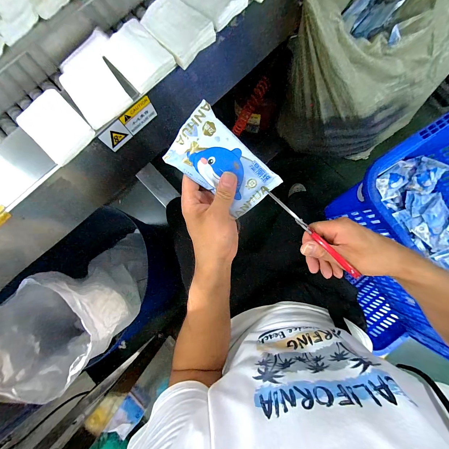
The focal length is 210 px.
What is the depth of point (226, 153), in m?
0.270
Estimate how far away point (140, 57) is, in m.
0.316
